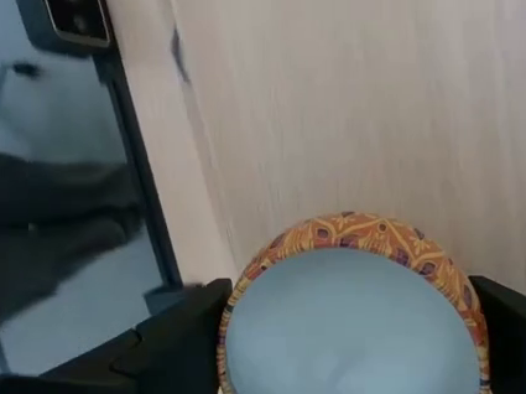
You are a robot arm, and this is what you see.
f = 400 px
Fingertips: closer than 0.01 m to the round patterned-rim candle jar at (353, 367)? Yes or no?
No

